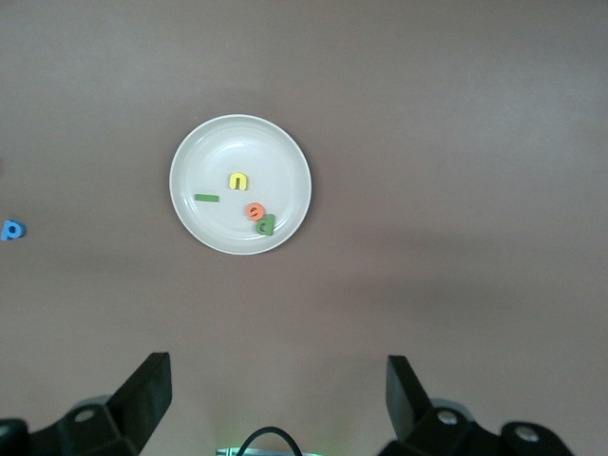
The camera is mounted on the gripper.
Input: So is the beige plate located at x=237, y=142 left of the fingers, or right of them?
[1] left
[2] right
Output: [1] left
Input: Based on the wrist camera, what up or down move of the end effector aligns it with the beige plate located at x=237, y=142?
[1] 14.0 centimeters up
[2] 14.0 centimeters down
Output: [1] 14.0 centimeters up
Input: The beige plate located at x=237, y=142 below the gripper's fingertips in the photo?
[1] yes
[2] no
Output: [2] no
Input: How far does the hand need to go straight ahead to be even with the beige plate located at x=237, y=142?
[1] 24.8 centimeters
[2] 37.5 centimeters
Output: [2] 37.5 centimeters
